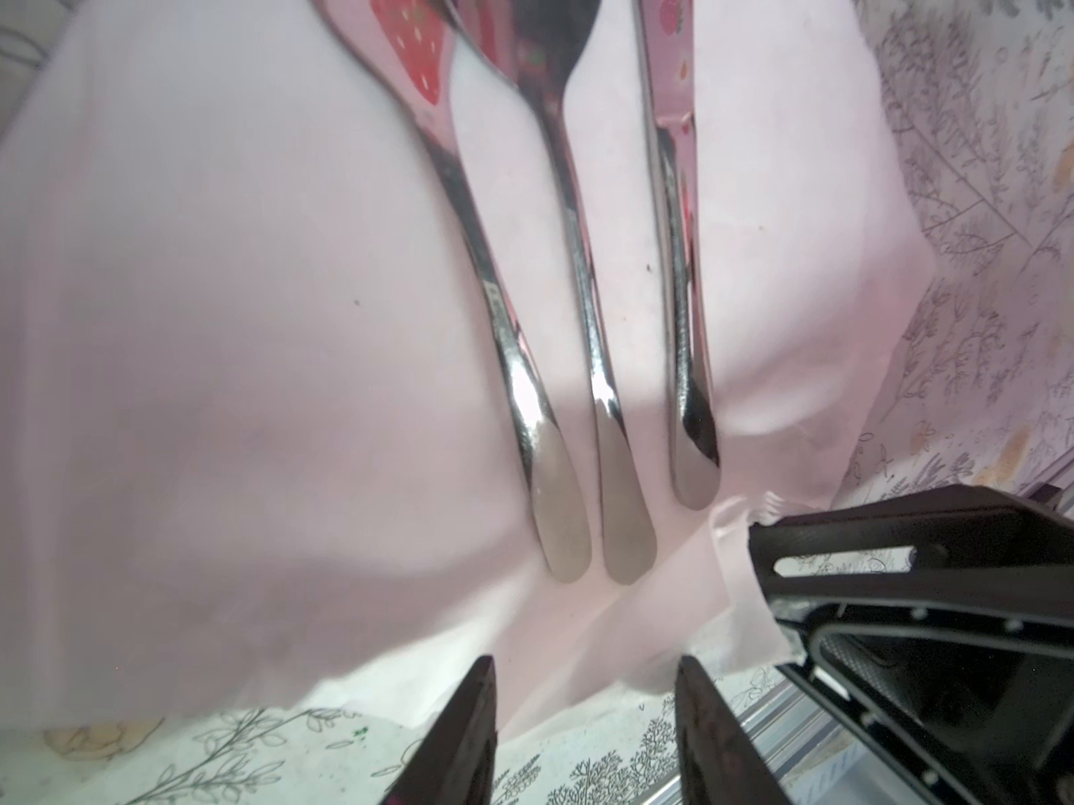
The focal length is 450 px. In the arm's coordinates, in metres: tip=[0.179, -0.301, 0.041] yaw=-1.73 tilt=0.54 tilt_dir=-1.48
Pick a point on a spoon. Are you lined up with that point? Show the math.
Spoon: at (601, 411)
Spot straight below the gripper: (523, 591)
Error right in the image: about 0.021 m
Error up in the image: about 0.045 m
Image right, in the arm's axes = (cos(yaw), sin(yaw)) = (cos(-1.73), sin(-1.73)) = (-0.159, -0.987)
Image up, in the arm's axes = (-sin(yaw), cos(yaw)) = (0.987, -0.159)
Move = error right * image right + error up * image up = 0.021 * (-0.159, -0.987) + 0.045 * (0.987, -0.159) = (0.041, -0.028) m
Target = tip + move = (0.179, -0.301) + (0.041, -0.028) = (0.220, -0.329) m
Distance to move = sqrt(0.041^2 + (-0.028)^2) = 0.050 m
Lined up (within 0.02 m)? 0.050 >= 0.02, so no
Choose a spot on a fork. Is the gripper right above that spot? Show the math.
Fork: at (521, 376)
Spot straight below the gripper: (523, 591)
Error right in the image: about 0.000 m
Error up in the image: about 0.056 m
Image right, in the arm's axes = (cos(yaw), sin(yaw)) = (cos(-1.73), sin(-1.73)) = (-0.159, -0.987)
Image up, in the arm's axes = (-sin(yaw), cos(yaw)) = (0.987, -0.159)
Move = error right * image right + error up * image up = 0.000 * (-0.159, -0.987) + 0.056 * (0.987, -0.159) = (0.055, -0.009) m
Target = tip + move = (0.179, -0.301) + (0.055, -0.009) = (0.234, -0.310) m
Distance to move = sqrt(0.055^2 + (-0.009)^2) = 0.056 m
Lined up (within 0.02 m)? 0.056 >= 0.02, so no
